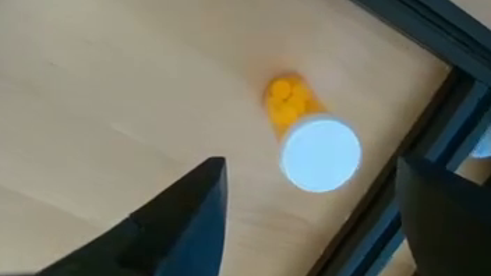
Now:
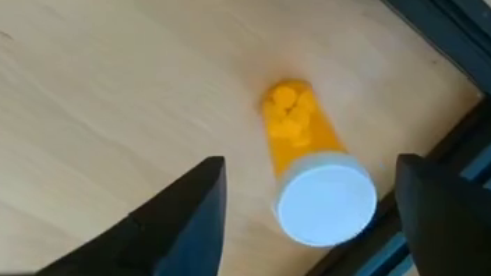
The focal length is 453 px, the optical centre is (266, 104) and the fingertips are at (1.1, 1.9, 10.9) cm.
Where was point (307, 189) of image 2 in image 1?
[303, 142]
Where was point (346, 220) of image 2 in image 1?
[338, 166]
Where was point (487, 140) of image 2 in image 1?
[457, 103]
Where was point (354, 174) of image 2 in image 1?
[339, 126]
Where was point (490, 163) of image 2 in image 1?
[464, 124]
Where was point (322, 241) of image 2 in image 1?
[321, 189]
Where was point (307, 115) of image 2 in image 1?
[302, 101]
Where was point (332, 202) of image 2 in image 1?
[325, 151]
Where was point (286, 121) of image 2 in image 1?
[285, 109]
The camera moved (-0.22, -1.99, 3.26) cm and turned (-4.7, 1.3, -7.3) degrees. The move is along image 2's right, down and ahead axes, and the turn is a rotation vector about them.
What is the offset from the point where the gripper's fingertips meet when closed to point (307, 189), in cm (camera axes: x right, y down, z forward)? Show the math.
In image 1: (303, 142)
Lens distortion: small
Corrected for the turn = (303, 142) rotated by (4.7, -1.3, 7.3) degrees = (290, 109)
Parallax in y = 109 - 189 = -80 px
Pixels from centre = 109 - 104 = 5 px
Depth = (focal length * move down - pixels from centre * move ahead) / parallax = (453 * (-1.99) - 5 * 3.26) / (-80) = (-901.47 - 16.3) / (-80) = -917.77 / (-80) = 11.5 cm
Right of the camera = (x - centre x) * depth / focal length = (307 - 266) * 11.5 / 453 = 1.0 cm
Down from the camera = (y - centre y) * depth / focal length = (189 - 104) * 11.5 / 453 = 2.2 cm
From the fingertips = (right, down, depth) - fingertips = (1.0, 2.2, 11.5) - (1.1, 1.9, 10.9) = (-0.1, 0.3, 0.6) cm
Between the fingers? yes
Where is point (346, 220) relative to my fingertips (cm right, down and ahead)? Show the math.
In image 1: (338, 166)
Lens distortion: small
Corrected for the turn = (338, 166) rotated by (4.7, -1.3, 7.3) degrees = (321, 136)
Parallax in y = 136 - 220 = -84 px
Pixels from centre = 136 - 104 = 32 px
Depth = (focal length * move down - pixels from centre * move ahead) / parallax = (453 * (-1.99) - 32 * 3.26) / (-84) = (-901.47 - 104.32) / (-84) = -1005.79 / (-84) = 12.0 cm
Right of the camera = (x - centre x) * depth / focal length = (346 - 266) * 12.0 / 453 = 2.1 cm
Down from the camera = (y - centre y) * depth / focal length = (220 - 104) * 12.0 / 453 = 3.1 cm
From the fingertips = (right, down, depth) - fingertips = (2.1, 3.1, 12.0) - (1.1, 1.9, 10.9) = (1.0, 1.2, 1.1) cm
Between the fingers? maybe
